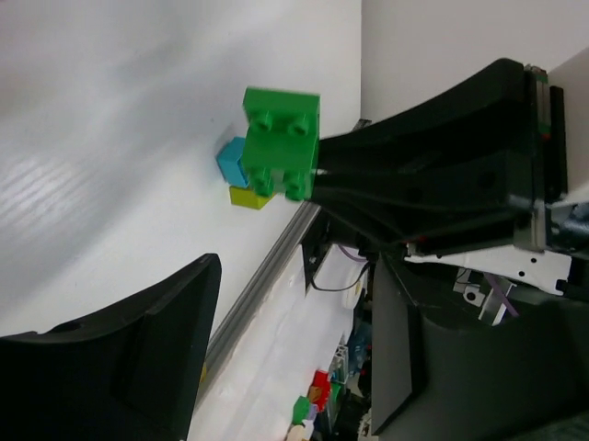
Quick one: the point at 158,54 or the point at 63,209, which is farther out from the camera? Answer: The farther one is the point at 158,54.
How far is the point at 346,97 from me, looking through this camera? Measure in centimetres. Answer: I'd estimate 60.4 cm.
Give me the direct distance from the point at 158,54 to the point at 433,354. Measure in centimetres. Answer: About 24.4 cm, straight-line.
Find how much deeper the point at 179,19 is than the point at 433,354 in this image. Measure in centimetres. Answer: 17.6 cm behind.
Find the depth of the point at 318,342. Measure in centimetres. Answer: That's 75.5 cm.
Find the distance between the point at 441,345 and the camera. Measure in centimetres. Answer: 6.5 cm from the camera.
